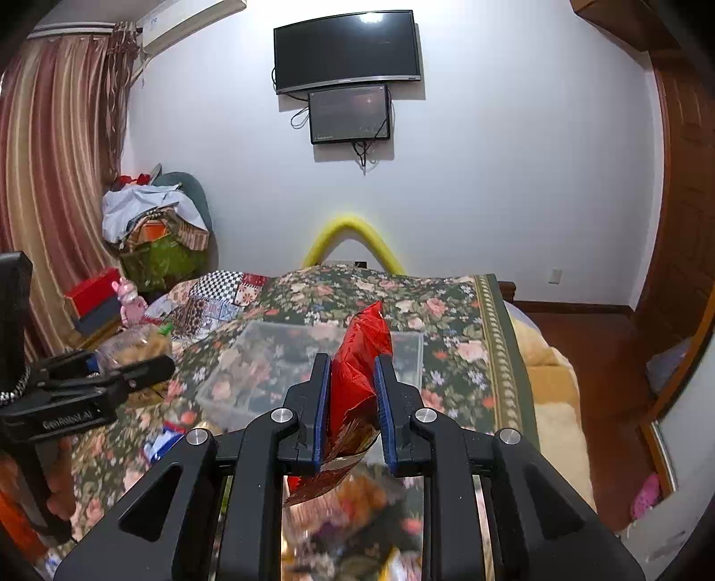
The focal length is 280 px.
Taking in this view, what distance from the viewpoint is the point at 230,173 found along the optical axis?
141.6cm

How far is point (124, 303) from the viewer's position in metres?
0.802

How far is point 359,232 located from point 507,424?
1293 millimetres

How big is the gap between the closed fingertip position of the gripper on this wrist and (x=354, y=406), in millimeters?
39

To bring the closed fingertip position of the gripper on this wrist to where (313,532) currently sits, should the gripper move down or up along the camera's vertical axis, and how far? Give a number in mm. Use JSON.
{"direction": "down", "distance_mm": 145}

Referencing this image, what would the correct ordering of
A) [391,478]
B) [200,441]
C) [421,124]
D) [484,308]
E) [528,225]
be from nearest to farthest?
[200,441], [391,478], [484,308], [421,124], [528,225]

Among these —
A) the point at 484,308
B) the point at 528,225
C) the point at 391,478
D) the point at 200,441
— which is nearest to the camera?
the point at 200,441

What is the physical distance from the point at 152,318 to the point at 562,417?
1211 millimetres

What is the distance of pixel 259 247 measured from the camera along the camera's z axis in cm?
162.1

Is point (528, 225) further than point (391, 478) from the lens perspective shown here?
Yes

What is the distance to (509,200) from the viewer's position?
1217 millimetres

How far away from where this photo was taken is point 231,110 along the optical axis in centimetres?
122.5

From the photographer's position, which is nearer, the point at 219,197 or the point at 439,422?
the point at 439,422

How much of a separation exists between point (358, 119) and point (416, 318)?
104.5 cm

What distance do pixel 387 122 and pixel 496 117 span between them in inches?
22.26

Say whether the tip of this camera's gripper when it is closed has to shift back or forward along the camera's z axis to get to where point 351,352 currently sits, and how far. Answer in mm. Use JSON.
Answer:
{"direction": "back", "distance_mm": 20}

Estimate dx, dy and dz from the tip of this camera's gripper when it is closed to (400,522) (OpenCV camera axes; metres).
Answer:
(0.048, 0.183, 0.070)

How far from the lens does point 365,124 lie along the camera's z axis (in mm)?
1113

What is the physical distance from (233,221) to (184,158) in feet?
1.903

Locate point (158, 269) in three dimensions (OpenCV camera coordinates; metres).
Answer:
(-1.076, -0.152, 1.286)

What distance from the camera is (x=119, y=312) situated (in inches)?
32.64

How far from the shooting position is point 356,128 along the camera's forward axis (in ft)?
3.704

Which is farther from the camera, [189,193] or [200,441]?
[189,193]

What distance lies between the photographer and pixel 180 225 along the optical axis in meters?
1.334

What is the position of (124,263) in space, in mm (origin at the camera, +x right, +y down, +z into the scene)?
(-1396, -203, 1284)

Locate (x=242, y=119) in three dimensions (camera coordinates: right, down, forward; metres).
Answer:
(-0.608, -1.004, 1.247)

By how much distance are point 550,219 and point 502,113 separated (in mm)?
634
